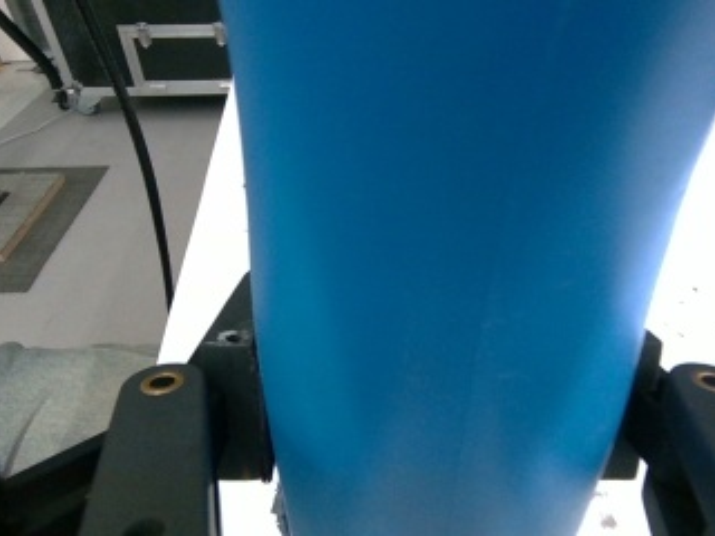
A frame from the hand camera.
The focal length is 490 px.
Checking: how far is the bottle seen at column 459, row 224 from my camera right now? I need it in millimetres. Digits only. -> 47
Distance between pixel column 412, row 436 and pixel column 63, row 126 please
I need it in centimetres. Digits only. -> 228
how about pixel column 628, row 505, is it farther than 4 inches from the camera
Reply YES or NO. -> YES
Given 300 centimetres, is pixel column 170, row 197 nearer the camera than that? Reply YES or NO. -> YES
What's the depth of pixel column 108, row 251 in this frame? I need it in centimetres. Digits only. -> 135
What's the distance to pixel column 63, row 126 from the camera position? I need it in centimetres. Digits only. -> 193
